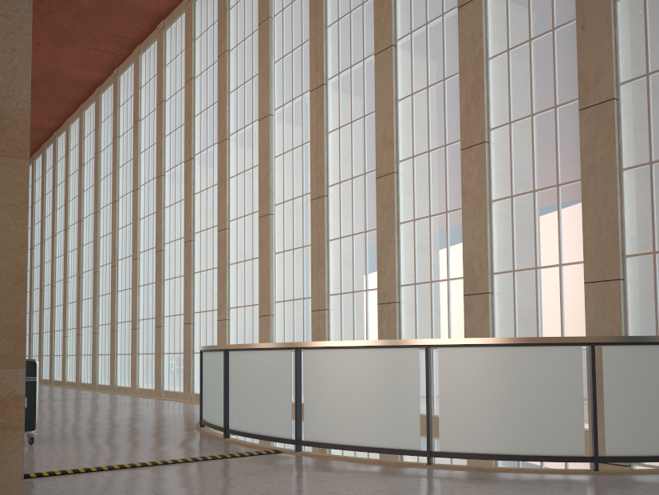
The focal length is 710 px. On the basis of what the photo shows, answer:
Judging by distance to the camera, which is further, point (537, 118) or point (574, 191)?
point (537, 118)

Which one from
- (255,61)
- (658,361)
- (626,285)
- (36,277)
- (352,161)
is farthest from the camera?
(36,277)

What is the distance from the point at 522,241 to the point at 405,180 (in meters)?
4.42

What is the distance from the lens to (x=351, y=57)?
2151 centimetres

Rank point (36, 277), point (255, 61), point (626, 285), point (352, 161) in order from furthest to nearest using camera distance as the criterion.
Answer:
1. point (36, 277)
2. point (255, 61)
3. point (352, 161)
4. point (626, 285)

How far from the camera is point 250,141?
87.0 ft

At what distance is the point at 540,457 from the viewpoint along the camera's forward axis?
9.04 metres

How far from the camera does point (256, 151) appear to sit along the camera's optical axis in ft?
85.6

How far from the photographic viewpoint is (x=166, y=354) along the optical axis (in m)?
31.8

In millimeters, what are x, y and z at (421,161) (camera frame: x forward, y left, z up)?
(18560, -2393, 2209)

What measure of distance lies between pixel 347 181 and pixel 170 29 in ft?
55.8

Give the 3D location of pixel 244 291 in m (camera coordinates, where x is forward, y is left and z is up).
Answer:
(26.00, 3.13, -1.64)

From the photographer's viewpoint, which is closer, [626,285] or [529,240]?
[626,285]

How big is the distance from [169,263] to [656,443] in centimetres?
2593

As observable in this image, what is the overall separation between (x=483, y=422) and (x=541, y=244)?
6.71 meters

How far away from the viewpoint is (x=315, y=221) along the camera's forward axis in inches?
874

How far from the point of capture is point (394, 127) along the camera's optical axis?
764 inches

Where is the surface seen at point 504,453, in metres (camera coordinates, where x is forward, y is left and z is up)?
(9.20, -2.34, -2.75)

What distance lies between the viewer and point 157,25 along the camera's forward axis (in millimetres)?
34878

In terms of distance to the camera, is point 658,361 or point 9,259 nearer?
point 9,259

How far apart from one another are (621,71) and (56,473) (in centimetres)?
1223

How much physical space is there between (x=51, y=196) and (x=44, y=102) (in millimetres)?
8404

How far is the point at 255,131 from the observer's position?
2623cm
